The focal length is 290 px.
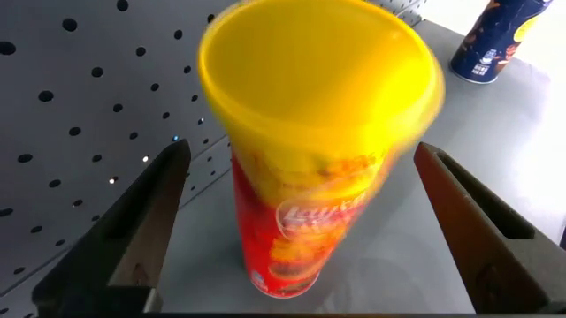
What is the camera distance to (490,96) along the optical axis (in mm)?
384

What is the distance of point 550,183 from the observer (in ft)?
0.982

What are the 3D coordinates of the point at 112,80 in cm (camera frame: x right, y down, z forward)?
(-10.3, -4.8, 17.2)

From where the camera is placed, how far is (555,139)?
1.110ft

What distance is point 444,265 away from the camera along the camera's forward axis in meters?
0.245

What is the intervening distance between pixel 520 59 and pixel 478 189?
19.46 inches

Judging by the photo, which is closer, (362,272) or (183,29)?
(183,29)

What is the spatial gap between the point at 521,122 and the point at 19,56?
1.562ft

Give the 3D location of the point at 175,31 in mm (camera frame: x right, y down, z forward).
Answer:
(-70, -84, 187)

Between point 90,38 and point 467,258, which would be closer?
point 467,258

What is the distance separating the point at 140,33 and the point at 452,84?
0.395 metres

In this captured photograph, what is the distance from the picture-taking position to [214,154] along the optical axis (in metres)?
0.282

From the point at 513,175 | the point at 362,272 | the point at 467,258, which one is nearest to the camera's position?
the point at 467,258

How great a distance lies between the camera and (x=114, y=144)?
19.5 centimetres

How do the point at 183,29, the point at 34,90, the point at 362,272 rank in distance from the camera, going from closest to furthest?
the point at 34,90
the point at 183,29
the point at 362,272

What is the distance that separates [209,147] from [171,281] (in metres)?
0.120

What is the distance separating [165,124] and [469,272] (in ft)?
0.675

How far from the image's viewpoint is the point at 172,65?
0.196 metres

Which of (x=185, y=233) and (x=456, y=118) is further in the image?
(x=456, y=118)

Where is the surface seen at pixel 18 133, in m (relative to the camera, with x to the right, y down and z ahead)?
(-0.141, -0.014, 0.150)

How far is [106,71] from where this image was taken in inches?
6.55

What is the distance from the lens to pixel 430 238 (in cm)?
26.0

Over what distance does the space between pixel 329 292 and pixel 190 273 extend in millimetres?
117
